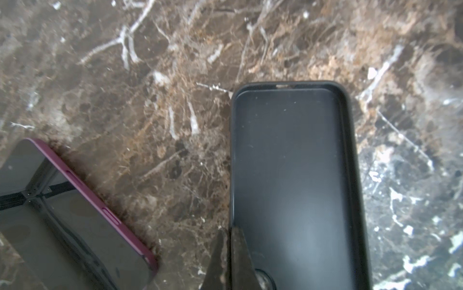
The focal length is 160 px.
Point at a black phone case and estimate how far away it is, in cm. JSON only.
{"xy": [293, 175], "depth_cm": 10.7}
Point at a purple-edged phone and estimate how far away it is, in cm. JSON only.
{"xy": [75, 226], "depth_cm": 12.2}
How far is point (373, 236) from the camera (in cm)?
10.2
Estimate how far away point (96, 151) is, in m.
0.132
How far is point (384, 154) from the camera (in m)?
0.103
